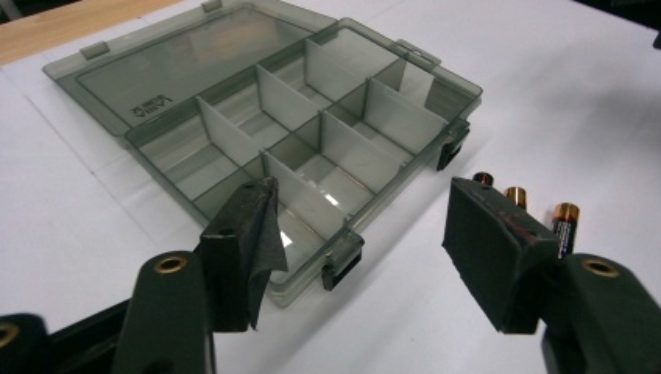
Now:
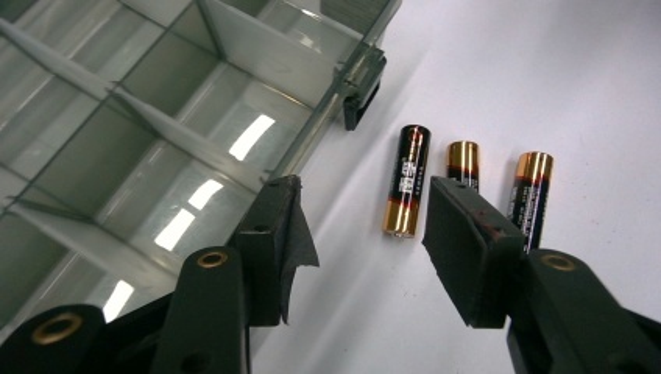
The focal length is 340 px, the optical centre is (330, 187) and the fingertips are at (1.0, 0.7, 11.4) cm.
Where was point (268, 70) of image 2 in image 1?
[392, 127]
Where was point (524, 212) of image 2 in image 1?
[559, 235]
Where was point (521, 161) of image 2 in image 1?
[557, 208]
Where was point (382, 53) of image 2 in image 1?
[468, 125]
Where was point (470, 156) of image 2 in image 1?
[521, 196]
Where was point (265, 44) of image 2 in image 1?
[399, 108]
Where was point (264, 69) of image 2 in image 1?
[389, 126]
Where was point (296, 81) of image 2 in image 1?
[410, 136]
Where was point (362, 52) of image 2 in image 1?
[457, 121]
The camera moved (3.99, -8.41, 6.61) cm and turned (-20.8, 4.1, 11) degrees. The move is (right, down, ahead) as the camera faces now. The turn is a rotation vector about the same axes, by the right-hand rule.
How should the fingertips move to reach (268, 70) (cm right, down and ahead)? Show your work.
Same point in image 1: (392, 127)
Lens distortion: small
With the camera's turn undone = (392, 127) rotated by (20.8, -4.1, -11) degrees = (347, -24)
Disparity in y = -24 − 70 = -94 px
Pixels from centre = -24 − 187 = -211 px
Depth = (focal length × move down − pixels from centre × move ahead) / disparity = (340 × (-8.41) − (-211) × 6.61) / (-94) = (-2859.4 − (-1394.71)) / (-94) = -1464.69 / (-94) = 15.6 cm
Right of the camera = (x − centre x) × depth / focal length = (268 − 330) × 15.6 / 340 = -2.8 cm
Down from the camera = (y − centre y) × depth / focal length = (70 − 187) × 15.6 / 340 = -5.4 cm
Offset = (right, down, depth) − fingertips = (-2.8, -5.4, 15.6) − (1.0, 0.7, 11.4) = (-3.8, -6.1, 4.2) cm
Would closing now pinch that exact spot? no
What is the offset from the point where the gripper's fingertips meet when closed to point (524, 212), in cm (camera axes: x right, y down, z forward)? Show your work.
Same point in image 1: (559, 235)
Lens distortion: small
With the camera's turn undone = (559, 235) rotated by (20.8, -4.1, -11) degrees = (526, 69)
Disparity in y = 69 − 212 = -143 px
Pixels from centre = 69 − 187 = -118 px
Depth = (focal length × move down − pixels from centre × move ahead) / disparity = (340 × (-8.41) − (-118) × 6.61) / (-143) = (-2859.4 − (-779.98)) / (-143) = -2079.42 / (-143) = 14.5 cm
Right of the camera = (x − centre x) × depth / focal length = (524 − 330) × 14.5 / 340 = 8.3 cm
Down from the camera = (y − centre y) × depth / focal length = (212 − 187) × 14.5 / 340 = 1.1 cm
Offset = (right, down, depth) − fingertips = (8.3, 1.1, 14.5) − (1.0, 0.7, 11.4) = (7.3, 0.4, 3.1) cm
Would closing now pinch that exact spot? no
